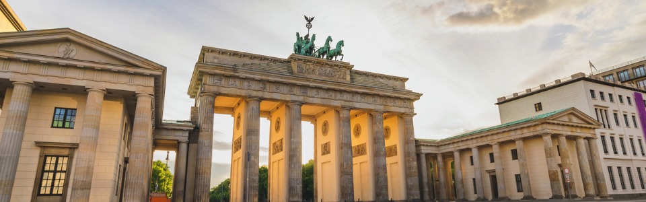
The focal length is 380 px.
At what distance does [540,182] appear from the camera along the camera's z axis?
3653cm

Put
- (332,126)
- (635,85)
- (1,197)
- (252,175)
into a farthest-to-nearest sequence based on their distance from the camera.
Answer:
(635,85)
(332,126)
(252,175)
(1,197)

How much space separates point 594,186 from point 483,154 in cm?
1055

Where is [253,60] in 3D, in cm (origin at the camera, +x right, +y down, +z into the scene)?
(-688, -396, 3734)

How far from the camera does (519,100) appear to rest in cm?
5250

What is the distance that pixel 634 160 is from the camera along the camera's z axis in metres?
44.2

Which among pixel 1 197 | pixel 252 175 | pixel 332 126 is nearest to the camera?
pixel 1 197

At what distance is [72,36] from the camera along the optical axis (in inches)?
798

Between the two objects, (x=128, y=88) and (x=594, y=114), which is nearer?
(x=128, y=88)

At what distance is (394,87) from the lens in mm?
45219

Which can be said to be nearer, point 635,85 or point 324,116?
point 324,116

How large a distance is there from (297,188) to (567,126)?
2689 centimetres

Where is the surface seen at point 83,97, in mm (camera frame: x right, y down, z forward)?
(-13803, -175, 21797)

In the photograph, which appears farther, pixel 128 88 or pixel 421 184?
pixel 421 184

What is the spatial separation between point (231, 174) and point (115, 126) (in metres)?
17.5

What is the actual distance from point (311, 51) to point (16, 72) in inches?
1055

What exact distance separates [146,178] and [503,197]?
33049mm

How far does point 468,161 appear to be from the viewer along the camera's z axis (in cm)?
4444

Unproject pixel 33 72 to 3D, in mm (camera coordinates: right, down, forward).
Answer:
(-15086, -1493, 19719)

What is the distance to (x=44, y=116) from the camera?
20.8 m

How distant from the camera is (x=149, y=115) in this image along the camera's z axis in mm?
21859

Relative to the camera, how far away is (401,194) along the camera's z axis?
42.1 metres

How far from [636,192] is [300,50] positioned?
1576 inches
